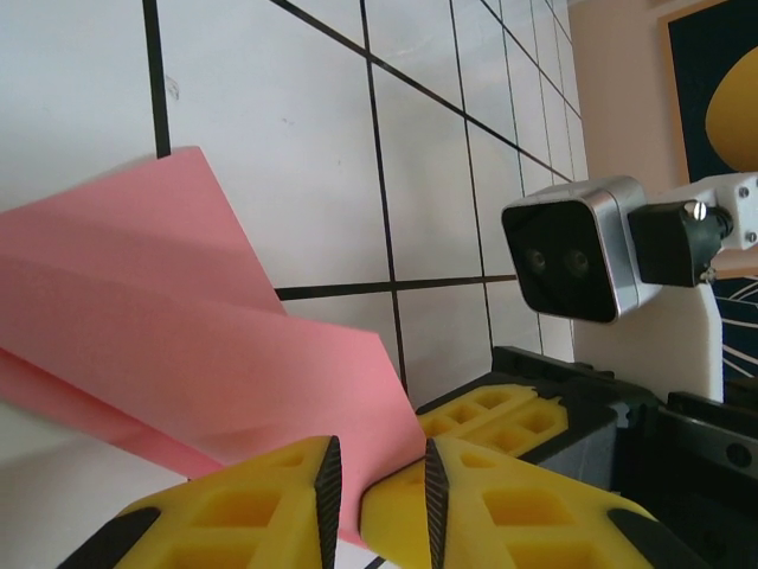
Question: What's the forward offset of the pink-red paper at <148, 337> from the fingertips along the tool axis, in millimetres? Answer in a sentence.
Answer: The forward distance from the fingertips along the gripper's pointing direction to the pink-red paper at <148, 337> is 19 mm.

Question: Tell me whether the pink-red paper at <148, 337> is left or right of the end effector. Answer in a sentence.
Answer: Relative to the end effector, the pink-red paper at <148, 337> falls on the left.

